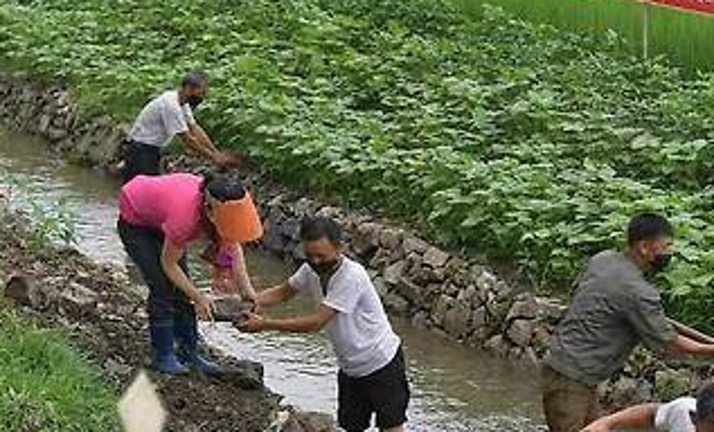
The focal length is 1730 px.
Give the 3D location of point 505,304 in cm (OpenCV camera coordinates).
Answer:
(92, 55, 1061)

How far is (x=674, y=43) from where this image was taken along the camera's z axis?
15.8 m

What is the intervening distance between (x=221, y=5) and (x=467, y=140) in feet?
23.9

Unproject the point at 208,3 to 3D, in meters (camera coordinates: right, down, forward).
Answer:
(-1.66, -2.38, 19.41)

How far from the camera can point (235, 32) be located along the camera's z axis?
17.4 metres

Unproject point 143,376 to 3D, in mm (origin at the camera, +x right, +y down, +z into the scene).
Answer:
(-312, 235, 2512)

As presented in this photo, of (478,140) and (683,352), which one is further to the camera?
(478,140)

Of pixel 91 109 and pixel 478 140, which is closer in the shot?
pixel 478 140

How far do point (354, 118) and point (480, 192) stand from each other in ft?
8.86

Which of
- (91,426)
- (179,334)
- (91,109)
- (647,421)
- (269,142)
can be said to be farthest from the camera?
(91,109)

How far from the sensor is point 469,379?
10.3 meters

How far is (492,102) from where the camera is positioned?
45.3ft

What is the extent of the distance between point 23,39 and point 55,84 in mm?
1457

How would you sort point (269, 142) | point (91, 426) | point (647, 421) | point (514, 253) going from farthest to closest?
point (269, 142)
point (514, 253)
point (91, 426)
point (647, 421)

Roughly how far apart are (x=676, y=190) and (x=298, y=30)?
6.76 meters

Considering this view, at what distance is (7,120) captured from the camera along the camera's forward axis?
18049mm

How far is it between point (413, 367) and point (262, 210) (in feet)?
10.0

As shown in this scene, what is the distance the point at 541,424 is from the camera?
31.2 feet

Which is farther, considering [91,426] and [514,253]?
[514,253]

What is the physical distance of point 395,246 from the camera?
11731 millimetres

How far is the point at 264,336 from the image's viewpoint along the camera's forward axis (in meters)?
11.1

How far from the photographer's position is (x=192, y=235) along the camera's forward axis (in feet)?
27.1

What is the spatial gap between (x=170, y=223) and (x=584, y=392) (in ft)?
7.00
